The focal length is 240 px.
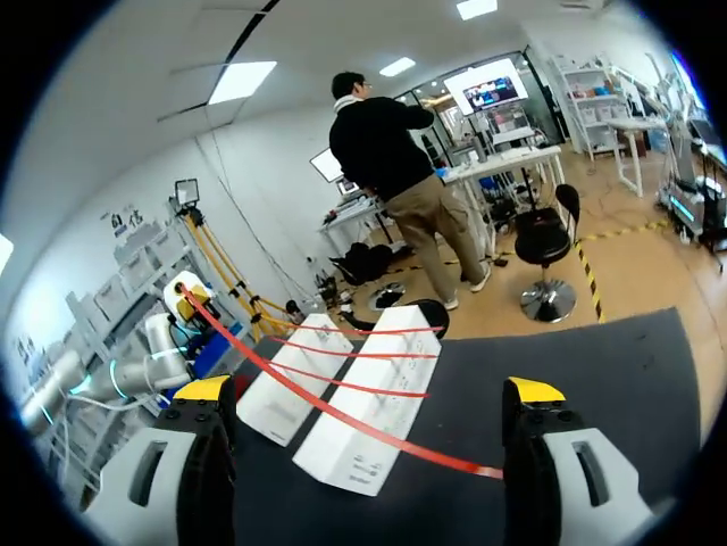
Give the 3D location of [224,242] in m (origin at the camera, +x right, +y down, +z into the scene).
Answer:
(-1.559, -0.381, 2.216)

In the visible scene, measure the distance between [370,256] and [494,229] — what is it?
1237 mm

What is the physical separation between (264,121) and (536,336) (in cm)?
381.6

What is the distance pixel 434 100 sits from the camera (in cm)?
426.6

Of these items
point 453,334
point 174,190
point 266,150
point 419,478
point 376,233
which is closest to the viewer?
point 419,478

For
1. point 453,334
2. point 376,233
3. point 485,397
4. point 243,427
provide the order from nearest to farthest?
point 485,397 < point 243,427 < point 453,334 < point 376,233

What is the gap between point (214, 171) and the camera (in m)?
2.148

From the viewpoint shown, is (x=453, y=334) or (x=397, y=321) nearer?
(x=397, y=321)

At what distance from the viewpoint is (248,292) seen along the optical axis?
2.065m

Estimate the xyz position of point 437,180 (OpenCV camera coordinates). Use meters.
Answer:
(0.381, -0.547, 1.220)

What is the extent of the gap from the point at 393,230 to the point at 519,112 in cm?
245.8

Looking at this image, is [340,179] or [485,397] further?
[340,179]

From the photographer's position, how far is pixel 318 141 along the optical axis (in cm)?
347.2

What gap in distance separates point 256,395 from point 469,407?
14.14 inches

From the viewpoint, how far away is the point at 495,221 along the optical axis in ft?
7.301

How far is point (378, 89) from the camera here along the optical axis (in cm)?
390.8

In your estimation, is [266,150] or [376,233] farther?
[376,233]

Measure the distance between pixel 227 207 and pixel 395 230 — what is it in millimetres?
2298

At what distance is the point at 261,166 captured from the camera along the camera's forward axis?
2655mm

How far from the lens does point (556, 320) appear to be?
101.2cm

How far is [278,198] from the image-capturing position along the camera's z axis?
282.4 cm

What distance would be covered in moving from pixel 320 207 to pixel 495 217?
7.780 feet

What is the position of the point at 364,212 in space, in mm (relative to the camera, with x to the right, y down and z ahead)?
(-48, -581, 2050)
